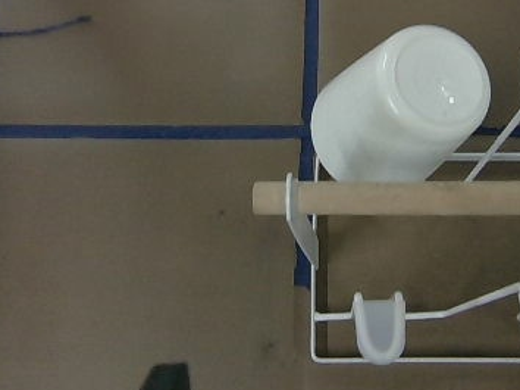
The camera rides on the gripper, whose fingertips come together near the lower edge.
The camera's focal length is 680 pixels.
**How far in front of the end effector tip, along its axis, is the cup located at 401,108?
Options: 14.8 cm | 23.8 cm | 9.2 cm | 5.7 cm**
14.8 cm

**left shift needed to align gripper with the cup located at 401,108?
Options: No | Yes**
No

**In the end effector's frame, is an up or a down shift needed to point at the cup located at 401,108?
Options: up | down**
up

